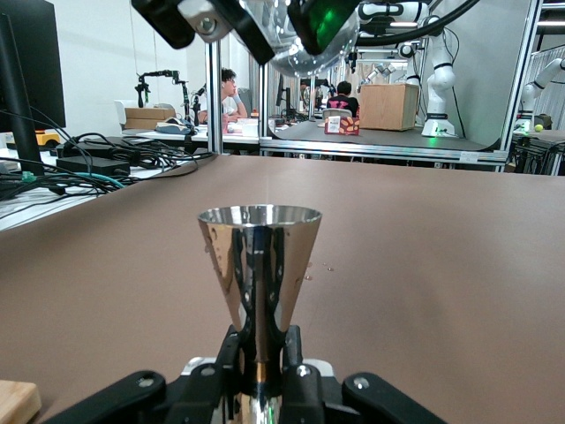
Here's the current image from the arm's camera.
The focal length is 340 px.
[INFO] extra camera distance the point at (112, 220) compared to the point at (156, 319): 24 cm
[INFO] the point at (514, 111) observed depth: 155 cm
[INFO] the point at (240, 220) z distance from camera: 14 cm
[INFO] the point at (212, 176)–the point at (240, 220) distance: 77 cm
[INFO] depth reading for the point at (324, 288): 36 cm
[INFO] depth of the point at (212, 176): 88 cm
